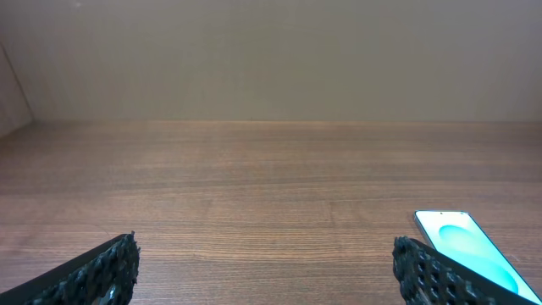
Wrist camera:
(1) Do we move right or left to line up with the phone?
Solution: right
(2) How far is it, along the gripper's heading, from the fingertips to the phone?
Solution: ~6.7 inches
